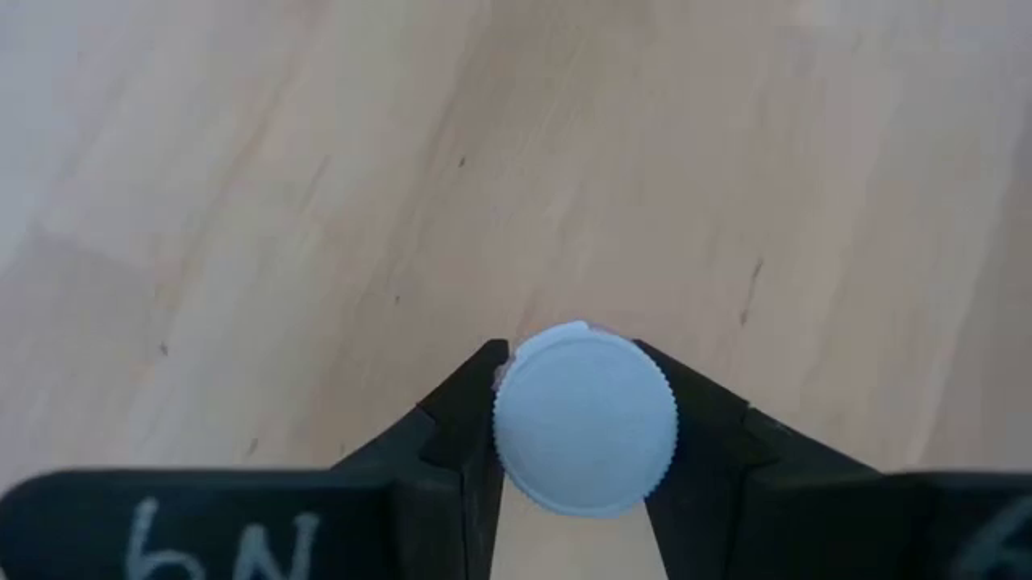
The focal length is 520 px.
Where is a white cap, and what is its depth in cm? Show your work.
Pixel: (582, 422)
Edge pixels: (498, 388), (672, 458)
Size in the image = sqrt((672 - 498)**2 + (458 - 388)**2) = 188 px
Actual size ~ 2.8 cm
Depth = focal length * actual size / size in the image = 520 * 2.8 / 188 = 7.7 cm
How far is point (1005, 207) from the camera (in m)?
0.184
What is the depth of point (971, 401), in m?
0.174
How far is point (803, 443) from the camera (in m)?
0.067
